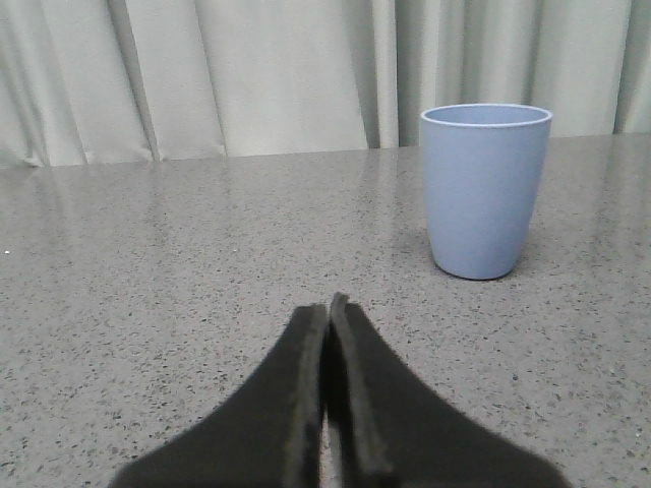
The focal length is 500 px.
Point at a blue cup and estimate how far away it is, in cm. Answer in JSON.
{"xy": [485, 187], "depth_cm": 29.5}
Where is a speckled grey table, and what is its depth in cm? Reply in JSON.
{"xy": [184, 264], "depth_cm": 37.2}
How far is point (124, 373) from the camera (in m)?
0.256
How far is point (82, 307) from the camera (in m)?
0.319
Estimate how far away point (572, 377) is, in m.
0.239
